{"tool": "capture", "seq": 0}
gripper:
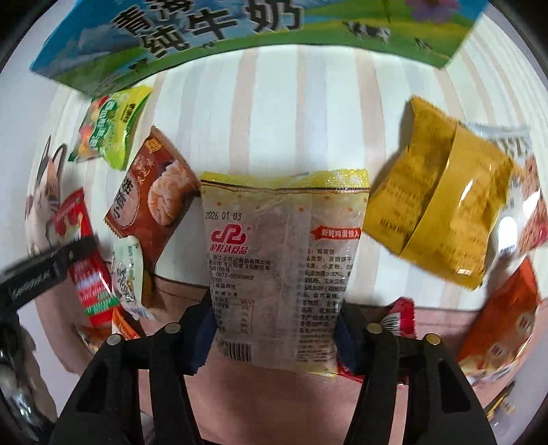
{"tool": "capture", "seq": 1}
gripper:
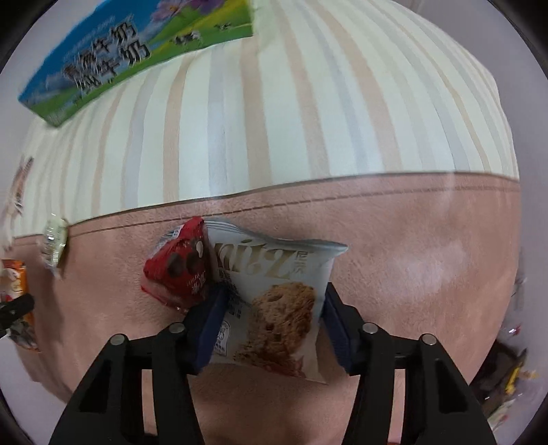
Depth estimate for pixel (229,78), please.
It's 0.153 m away.
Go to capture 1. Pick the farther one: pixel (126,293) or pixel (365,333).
I'd go with pixel (126,293).
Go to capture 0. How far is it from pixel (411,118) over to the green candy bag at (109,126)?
Looks like 0.224 m.
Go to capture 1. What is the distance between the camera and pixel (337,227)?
Roughly 0.134 m from the viewpoint.
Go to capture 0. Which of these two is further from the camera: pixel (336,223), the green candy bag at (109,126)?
The more distant is the green candy bag at (109,126).
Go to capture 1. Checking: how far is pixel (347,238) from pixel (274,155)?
That's roughly 0.075 m.
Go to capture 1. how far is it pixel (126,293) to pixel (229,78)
That's roughly 0.212 m.
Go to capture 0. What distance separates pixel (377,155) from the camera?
Its depth is about 0.100 m.
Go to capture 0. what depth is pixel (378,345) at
That's 0.062 m.
